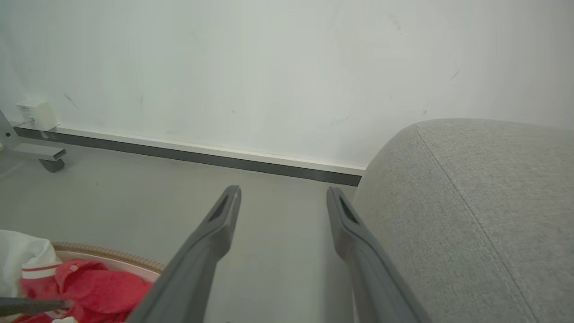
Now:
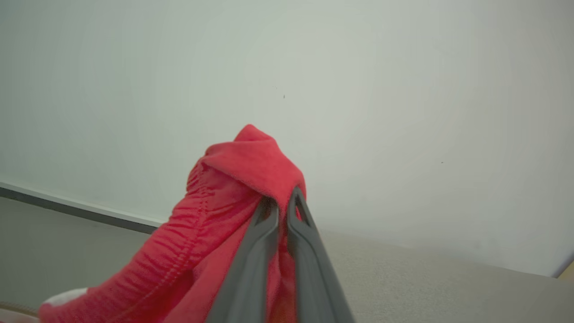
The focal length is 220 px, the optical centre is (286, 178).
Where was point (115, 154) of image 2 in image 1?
[158, 57]
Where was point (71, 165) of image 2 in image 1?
[117, 85]
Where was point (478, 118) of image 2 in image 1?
out of view
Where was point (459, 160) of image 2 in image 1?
out of view
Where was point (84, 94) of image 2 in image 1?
out of view
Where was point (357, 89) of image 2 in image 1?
out of view
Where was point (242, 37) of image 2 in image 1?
out of view
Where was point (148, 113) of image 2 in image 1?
out of view
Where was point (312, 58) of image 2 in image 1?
out of view
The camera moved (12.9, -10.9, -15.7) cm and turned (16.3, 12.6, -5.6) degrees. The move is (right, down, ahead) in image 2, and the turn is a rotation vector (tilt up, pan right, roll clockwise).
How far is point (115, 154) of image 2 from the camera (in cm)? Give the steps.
In image 1: (158, 57)
Lens distortion: small
With the camera's turn undone = (158, 57) rotated by (-16.3, -12.6, 5.6) degrees = (115, 103)
Shift in y = 103 - 154 = -51 px
Pixels from centre = 103 - 178 = -75 px
Depth = (focal length · move down - pixels from centre · move ahead) / shift = (220 · (-10.9) - (-75) · (-15.7)) / (-51) = (-2398 - 1177.5) / (-51) = -3575.5 / (-51) = 70.1 cm
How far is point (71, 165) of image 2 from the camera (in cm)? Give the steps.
In image 1: (117, 85)
Lens distortion: too large to triangulate
Depth ≈ 70.6 cm
